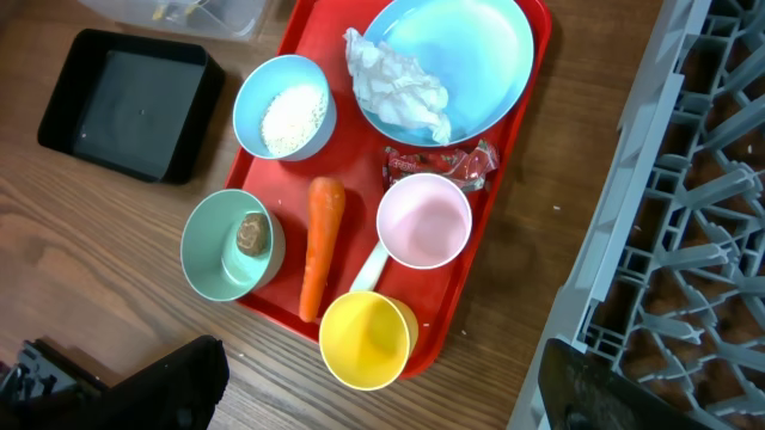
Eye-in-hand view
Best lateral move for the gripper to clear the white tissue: left.
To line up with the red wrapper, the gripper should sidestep right.
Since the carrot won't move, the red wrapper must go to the left in the image to meet it.
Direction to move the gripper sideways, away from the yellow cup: right.
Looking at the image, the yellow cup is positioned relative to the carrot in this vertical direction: down.
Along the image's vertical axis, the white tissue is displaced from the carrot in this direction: up.
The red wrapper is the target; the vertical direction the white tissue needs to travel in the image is down.
